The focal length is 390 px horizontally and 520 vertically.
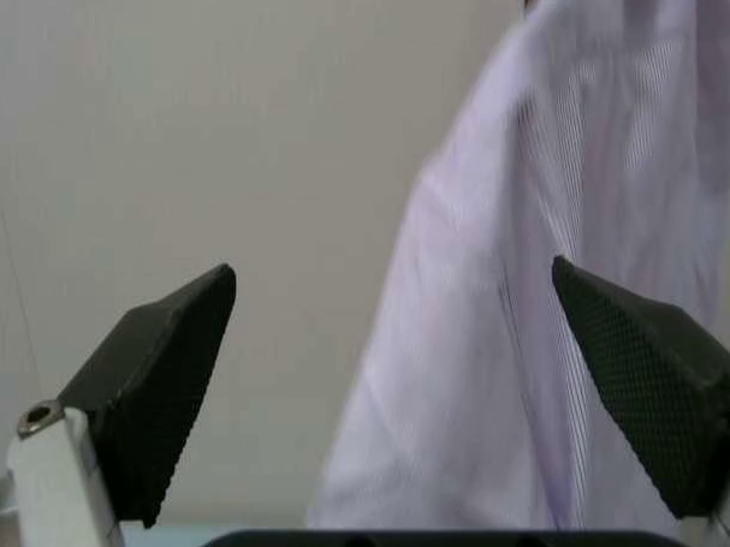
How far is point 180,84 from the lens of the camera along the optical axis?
48.3 centimetres

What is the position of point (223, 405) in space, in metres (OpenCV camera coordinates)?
(-0.215, 0.150, 0.587)

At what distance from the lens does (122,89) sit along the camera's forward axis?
0.48 m

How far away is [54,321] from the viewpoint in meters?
0.56

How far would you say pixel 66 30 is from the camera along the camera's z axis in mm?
457

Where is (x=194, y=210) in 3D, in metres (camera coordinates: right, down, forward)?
(-0.230, -0.063, 0.524)

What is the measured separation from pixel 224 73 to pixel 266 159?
91 millimetres

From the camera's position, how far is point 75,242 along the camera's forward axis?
20.85 inches

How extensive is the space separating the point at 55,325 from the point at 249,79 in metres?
0.40

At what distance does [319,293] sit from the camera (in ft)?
1.80

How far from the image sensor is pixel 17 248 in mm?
525

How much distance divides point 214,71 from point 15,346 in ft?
1.44

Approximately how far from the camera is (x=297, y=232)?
532 mm

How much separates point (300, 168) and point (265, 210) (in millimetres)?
64
